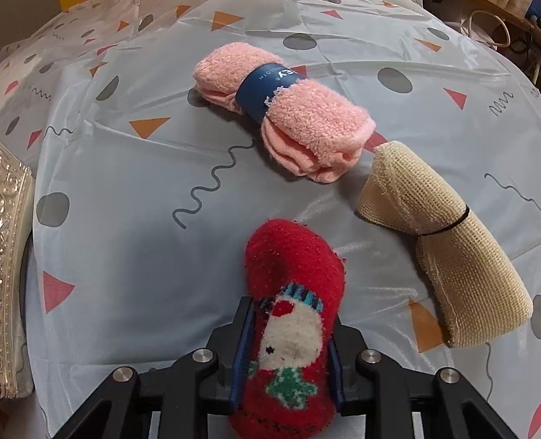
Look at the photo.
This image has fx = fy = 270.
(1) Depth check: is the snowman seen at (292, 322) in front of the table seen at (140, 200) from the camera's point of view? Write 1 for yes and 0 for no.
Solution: 1
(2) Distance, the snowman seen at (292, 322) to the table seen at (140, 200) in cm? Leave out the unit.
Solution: 12.2
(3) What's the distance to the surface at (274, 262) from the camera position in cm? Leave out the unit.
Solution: 10.6
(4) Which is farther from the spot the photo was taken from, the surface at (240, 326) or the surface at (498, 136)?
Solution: surface at (498, 136)
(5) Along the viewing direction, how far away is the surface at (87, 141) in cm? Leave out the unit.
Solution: 17.7
